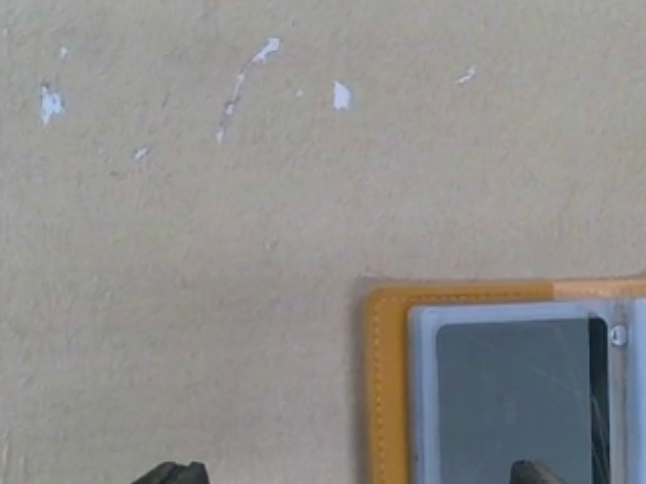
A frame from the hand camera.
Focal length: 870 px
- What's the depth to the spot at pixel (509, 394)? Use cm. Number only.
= 22.6
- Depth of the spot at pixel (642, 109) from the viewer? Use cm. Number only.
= 25.7
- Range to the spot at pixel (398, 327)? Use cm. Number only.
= 22.5
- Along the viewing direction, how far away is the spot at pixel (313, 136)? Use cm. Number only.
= 22.9
